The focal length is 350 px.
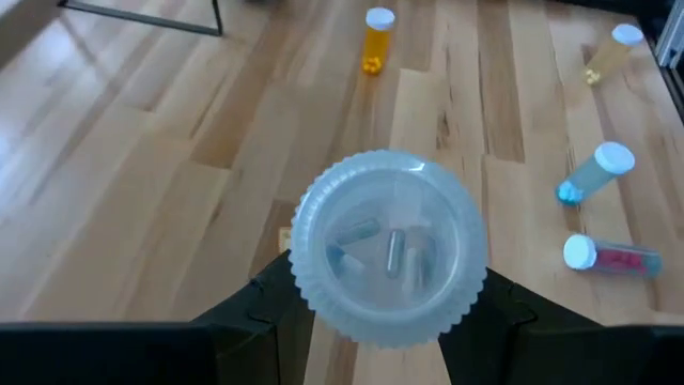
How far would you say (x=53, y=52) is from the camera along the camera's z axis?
358 millimetres

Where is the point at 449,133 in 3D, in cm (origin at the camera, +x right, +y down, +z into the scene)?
(10.5, -6.3, 34.7)

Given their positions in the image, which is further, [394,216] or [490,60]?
[490,60]

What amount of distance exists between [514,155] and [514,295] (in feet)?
1.007

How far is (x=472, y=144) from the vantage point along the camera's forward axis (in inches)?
13.43

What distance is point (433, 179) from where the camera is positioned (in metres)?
0.070

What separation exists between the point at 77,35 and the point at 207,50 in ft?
0.466

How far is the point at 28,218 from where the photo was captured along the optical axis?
266mm

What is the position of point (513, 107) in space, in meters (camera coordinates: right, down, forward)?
(0.184, -0.096, 0.374)

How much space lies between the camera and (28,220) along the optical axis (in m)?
0.265

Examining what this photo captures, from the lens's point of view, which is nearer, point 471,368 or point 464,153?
point 471,368

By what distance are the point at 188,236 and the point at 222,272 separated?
1.63 inches

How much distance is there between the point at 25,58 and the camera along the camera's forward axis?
1.151ft

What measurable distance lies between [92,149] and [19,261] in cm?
10.4

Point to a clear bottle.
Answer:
(390, 248)

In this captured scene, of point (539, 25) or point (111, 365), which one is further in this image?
point (539, 25)

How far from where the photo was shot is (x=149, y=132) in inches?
12.49

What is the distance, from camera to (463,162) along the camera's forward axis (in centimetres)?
33.0
